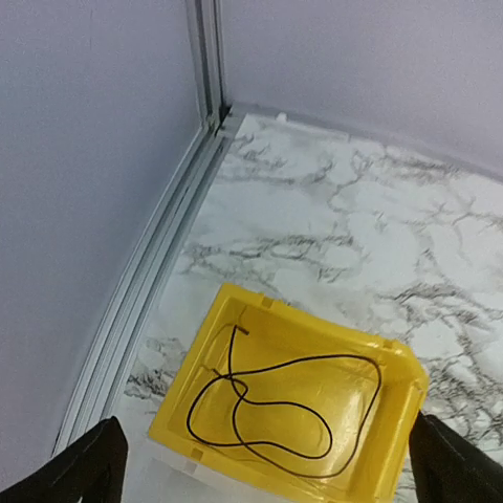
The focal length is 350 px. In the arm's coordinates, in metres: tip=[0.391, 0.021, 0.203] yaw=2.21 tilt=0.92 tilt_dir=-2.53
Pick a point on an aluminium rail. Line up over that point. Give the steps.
Aluminium rail: pixel (148, 272)
Spot straight below the gripper: (262, 435)
Gap right in the image ≈ -0.119 m
Gap up in the image ≈ 0.161 m
Image right, in the arm's axes = (cos(yaw), sin(yaw)) = (cos(2.21), sin(2.21)) = (-0.597, 0.803)
Image up, in the arm's axes = (-sin(yaw), cos(yaw)) = (-0.803, -0.597)
Move = gap right · image right + gap up · image up = -0.119 · (-0.597, 0.803) + 0.161 · (-0.803, -0.597) = (-0.058, -0.192) m
Target = tip + move = (0.391, 0.021) + (-0.058, -0.192) = (0.333, -0.171) m
Distance to move = √((-0.058)² + (-0.192)²) = 0.201 m
Lined up already (within 0.02 m)? 0.201 ≥ 0.02, so no
